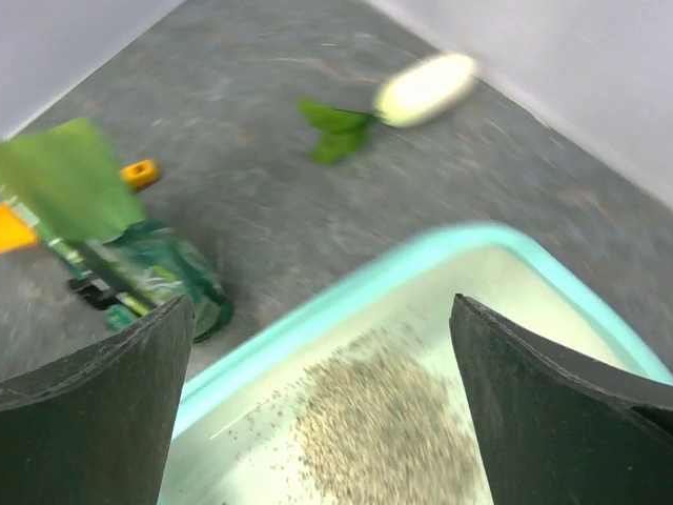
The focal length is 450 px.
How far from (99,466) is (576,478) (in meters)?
0.087

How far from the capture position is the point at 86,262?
0.326m

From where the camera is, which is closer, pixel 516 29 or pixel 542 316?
pixel 542 316

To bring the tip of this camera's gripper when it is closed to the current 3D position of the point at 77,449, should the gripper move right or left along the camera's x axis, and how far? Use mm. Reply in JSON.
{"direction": "left", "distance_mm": 41}

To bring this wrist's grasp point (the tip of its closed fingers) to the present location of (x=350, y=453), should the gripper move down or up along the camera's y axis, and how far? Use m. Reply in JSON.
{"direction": "down", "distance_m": 0.174}

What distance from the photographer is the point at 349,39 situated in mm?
613

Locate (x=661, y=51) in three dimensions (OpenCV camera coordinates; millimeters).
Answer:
(283, -175, 396)

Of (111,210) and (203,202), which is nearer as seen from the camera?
(111,210)

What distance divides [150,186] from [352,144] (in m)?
0.262

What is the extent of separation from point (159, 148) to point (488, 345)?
1.878 feet

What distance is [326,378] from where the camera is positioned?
46.2 cm

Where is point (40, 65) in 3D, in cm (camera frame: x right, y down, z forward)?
(-44.0, -27.8, 66.0)

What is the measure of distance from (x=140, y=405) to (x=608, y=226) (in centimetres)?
51.0

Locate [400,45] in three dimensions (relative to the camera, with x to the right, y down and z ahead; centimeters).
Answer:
(8.4, -27.3, 59.8)

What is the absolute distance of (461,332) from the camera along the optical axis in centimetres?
13.9

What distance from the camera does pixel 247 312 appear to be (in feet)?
1.646

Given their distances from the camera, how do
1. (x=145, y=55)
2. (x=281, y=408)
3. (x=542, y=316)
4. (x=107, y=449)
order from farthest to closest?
(x=145, y=55) > (x=281, y=408) > (x=542, y=316) > (x=107, y=449)

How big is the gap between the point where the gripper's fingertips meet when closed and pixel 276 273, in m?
0.369

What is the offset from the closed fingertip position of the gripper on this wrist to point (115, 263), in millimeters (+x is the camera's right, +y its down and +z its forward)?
(-169, -9, 202)

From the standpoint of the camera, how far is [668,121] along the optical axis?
437mm

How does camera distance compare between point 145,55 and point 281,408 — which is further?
point 145,55

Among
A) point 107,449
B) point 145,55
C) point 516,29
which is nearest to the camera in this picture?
point 107,449

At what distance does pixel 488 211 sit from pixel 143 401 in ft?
1.511

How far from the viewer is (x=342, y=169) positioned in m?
0.547

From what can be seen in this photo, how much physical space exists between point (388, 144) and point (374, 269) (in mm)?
250

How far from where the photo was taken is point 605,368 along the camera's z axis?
0.288 feet

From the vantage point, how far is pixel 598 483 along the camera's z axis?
7.1 centimetres
